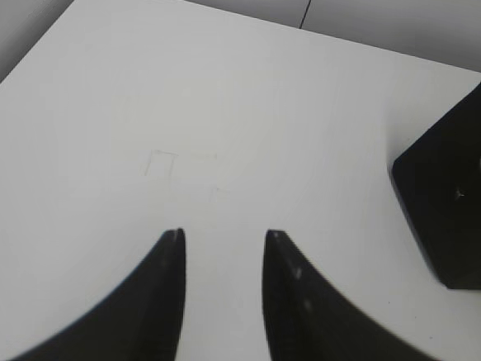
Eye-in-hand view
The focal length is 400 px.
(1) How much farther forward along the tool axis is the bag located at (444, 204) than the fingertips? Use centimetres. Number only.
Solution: 23.3
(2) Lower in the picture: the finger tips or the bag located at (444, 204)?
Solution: the finger tips
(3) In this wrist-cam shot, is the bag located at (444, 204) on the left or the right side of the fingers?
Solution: right
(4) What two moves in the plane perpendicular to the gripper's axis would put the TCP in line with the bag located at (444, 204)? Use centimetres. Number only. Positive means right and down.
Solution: (20.2, 10.3)
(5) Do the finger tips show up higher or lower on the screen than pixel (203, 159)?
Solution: lower
